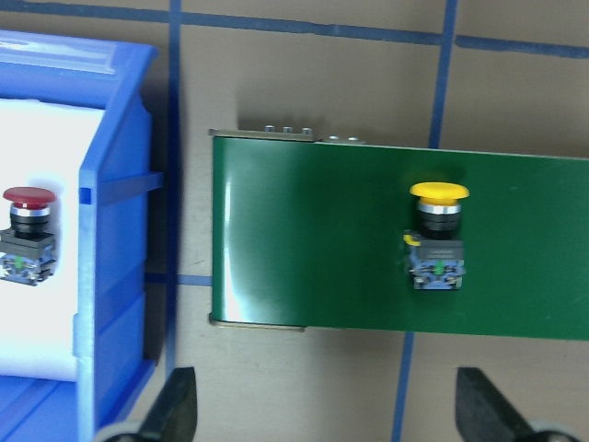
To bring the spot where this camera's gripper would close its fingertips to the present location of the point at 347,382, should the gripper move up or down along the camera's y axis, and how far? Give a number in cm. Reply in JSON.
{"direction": "down", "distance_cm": 10.7}

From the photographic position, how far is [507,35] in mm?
375

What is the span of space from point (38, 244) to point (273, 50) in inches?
10.25

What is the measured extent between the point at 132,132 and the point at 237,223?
0.360 ft

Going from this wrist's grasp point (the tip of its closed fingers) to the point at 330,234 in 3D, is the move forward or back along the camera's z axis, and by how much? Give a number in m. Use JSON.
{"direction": "forward", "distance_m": 0.177}

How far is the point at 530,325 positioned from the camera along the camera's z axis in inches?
13.78

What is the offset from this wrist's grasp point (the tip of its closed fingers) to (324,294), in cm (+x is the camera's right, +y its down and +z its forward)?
(1.0, 0.0, 18.6)

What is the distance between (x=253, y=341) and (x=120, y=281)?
151mm

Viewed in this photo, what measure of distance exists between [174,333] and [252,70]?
0.266 meters

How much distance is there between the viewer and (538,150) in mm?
393

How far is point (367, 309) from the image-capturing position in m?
0.348

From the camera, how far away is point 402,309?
348mm

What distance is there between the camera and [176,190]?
1.319 ft

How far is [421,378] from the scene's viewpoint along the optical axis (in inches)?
17.29

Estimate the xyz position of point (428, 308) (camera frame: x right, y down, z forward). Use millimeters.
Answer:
(107, 69, 348)

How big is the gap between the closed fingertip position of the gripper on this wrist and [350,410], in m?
0.321

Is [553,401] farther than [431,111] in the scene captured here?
Yes

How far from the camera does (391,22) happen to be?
1.225 ft

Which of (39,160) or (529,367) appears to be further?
(529,367)

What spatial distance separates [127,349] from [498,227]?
33.0 cm

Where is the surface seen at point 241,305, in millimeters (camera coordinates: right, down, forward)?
(-45, 67, 347)

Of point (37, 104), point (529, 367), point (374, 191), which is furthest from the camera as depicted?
point (529, 367)

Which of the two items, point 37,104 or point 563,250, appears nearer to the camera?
point 563,250

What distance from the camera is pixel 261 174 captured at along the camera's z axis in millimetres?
328

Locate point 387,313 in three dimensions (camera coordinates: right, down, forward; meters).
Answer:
(0.074, 0.074, 0.349)

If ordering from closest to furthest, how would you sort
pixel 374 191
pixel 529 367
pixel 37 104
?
1. pixel 374 191
2. pixel 37 104
3. pixel 529 367

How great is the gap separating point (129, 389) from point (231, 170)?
8.58 inches
